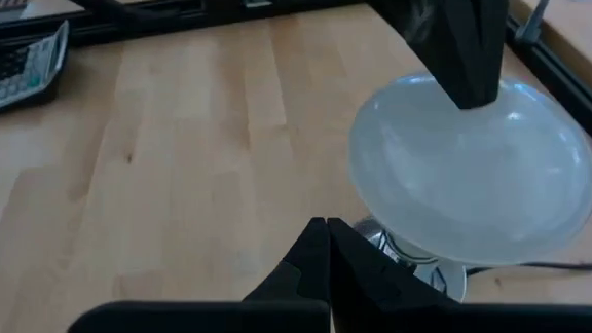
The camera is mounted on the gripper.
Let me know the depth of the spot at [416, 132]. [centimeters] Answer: 14.1
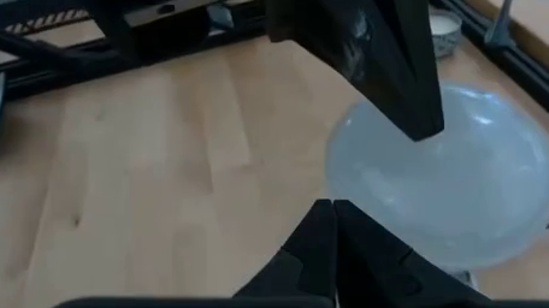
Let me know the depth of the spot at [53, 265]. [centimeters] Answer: 35.4
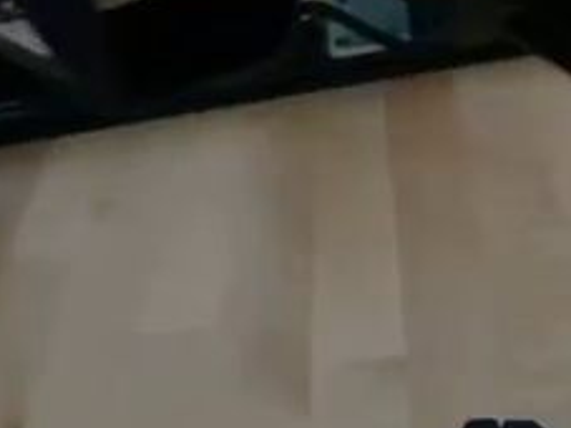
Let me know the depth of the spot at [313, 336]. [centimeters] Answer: 37.2
